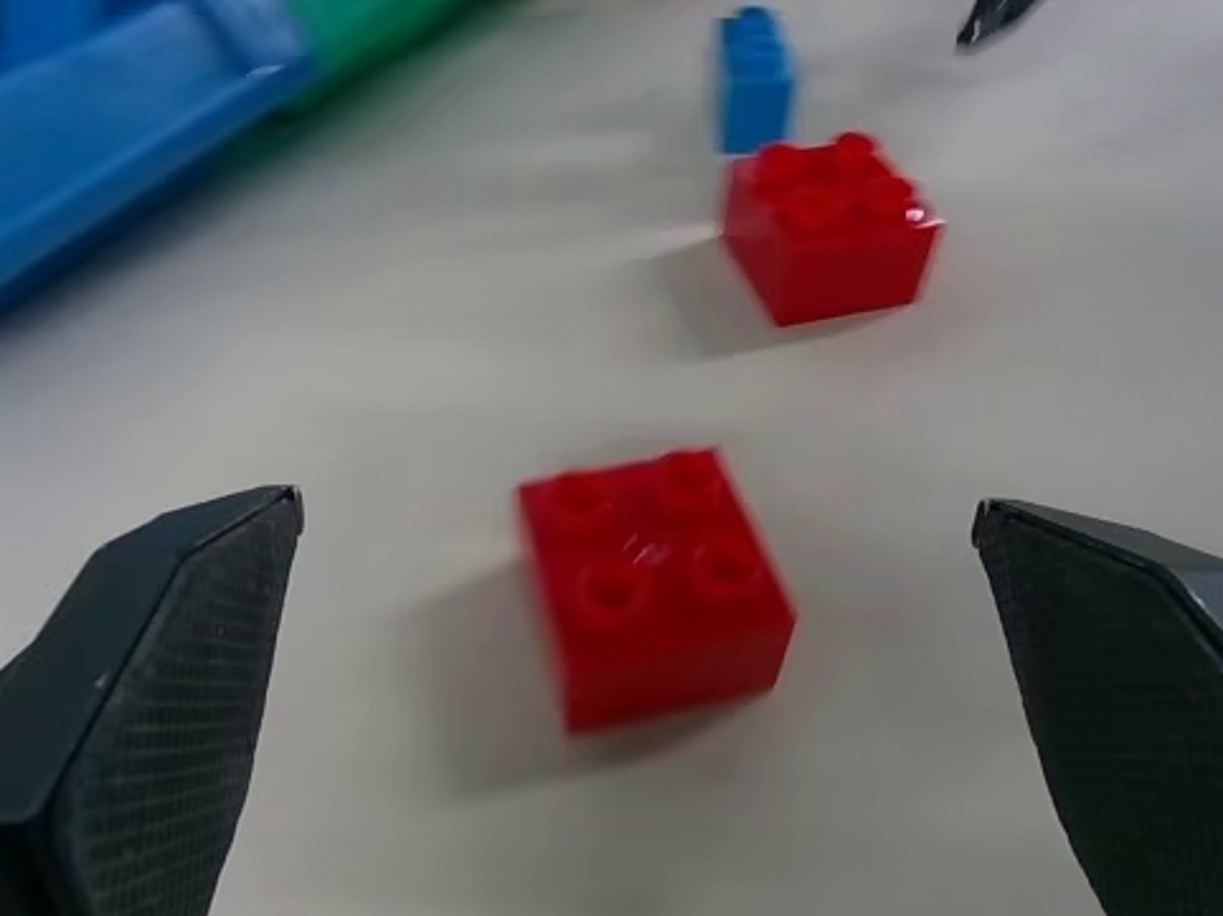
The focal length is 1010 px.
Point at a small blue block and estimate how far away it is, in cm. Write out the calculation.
Location: (754, 57)
Edge pixels: (719, 79), (795, 79)
Span in pixels = 795 - 719 = 76 px
Actual span ≈ 1.7 cm
Distance from the camera = focal length · actual span / span in pixels = 1010 · 1.7 / 76 = 22.6 cm
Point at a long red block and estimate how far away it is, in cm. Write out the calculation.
Location: (658, 582)
Edge pixels: (634, 463), (687, 706)
Span in pixels = √((687 - 634)² + (706 - 463)²) = 249 px
Actual span ≈ 3.5 cm
Distance from the camera = focal length · actual span / span in pixels = 1010 · 3.5 / 249 = 14.2 cm
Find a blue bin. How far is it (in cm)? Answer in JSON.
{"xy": [8, 41], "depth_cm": 21.4}
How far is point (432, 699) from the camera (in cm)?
14.2
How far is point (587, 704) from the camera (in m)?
0.135
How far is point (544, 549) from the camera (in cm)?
14.0
